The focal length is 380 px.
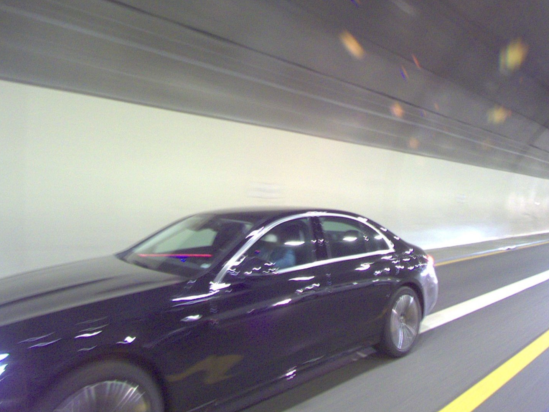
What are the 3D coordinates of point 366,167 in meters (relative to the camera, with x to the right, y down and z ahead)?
(2.57, -1.04, 10.65)

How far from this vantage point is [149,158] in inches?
261

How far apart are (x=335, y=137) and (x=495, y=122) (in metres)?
8.31

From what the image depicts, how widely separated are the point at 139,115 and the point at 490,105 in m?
11.9

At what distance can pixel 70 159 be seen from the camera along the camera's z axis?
5.81 m

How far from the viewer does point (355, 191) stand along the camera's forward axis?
10487 mm

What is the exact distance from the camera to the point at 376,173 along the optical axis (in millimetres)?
11040

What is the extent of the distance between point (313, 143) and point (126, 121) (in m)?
4.40

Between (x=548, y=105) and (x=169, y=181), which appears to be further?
(x=548, y=105)

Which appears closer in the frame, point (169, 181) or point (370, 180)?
point (169, 181)

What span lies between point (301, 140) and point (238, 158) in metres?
1.80

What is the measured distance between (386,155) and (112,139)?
7718 mm

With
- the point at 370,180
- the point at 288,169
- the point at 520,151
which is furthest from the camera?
the point at 520,151

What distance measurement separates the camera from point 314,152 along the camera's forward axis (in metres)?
9.20

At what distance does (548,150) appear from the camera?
19339mm

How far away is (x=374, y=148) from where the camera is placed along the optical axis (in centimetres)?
1062

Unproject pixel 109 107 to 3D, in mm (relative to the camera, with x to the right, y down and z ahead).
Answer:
(-2619, -1502, 5996)

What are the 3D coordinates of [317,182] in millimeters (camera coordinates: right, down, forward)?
(1067, -552, 9485)

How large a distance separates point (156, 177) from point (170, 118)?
105 cm

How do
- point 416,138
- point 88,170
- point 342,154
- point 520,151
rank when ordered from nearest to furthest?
1. point 88,170
2. point 342,154
3. point 416,138
4. point 520,151

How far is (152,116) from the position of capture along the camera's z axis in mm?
6463

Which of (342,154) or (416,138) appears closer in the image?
(342,154)

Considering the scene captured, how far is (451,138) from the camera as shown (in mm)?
13136
